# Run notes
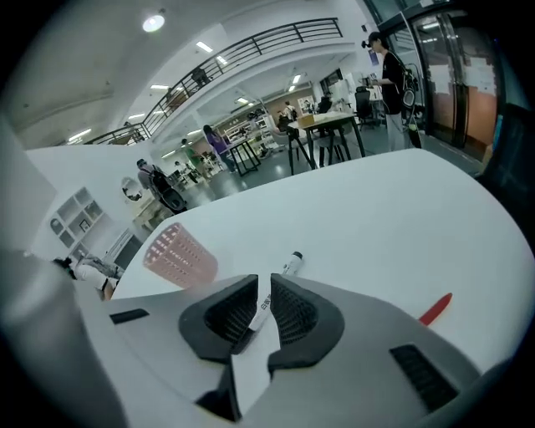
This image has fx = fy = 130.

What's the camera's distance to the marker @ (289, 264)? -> about 0.161 m
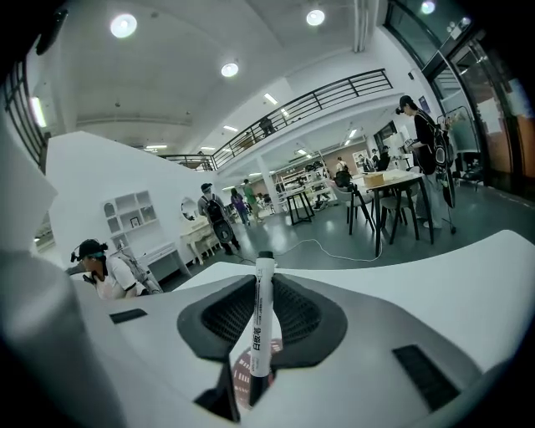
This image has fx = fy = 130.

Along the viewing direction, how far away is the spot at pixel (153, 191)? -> about 2.158 m
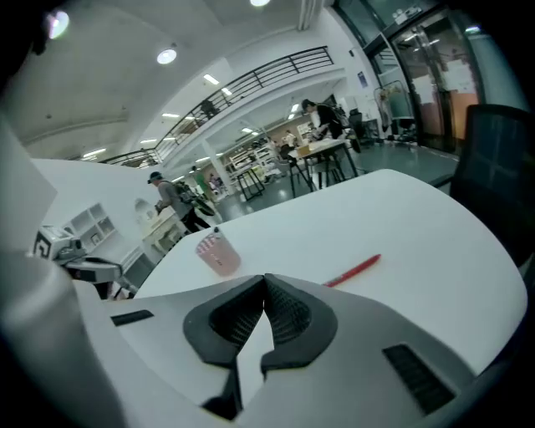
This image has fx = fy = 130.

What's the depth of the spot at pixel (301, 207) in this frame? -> about 0.452 m
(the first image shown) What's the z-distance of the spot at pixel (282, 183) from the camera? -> about 0.356 m
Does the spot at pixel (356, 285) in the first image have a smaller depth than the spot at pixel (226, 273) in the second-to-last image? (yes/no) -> yes
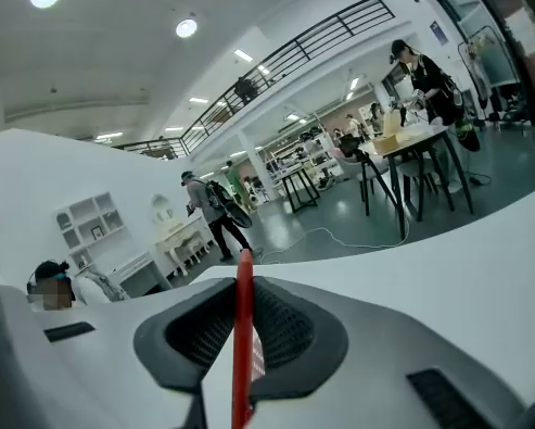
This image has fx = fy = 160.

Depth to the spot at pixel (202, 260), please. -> about 2.991 m
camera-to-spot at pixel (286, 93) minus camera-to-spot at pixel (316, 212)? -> about 0.849 m
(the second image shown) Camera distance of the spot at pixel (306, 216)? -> about 3.253 m
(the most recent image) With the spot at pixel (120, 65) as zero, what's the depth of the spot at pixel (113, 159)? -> about -0.402 m
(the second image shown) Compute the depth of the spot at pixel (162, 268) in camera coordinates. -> about 2.046 m
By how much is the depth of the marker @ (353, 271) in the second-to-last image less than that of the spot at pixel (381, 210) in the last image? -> 1.635 m
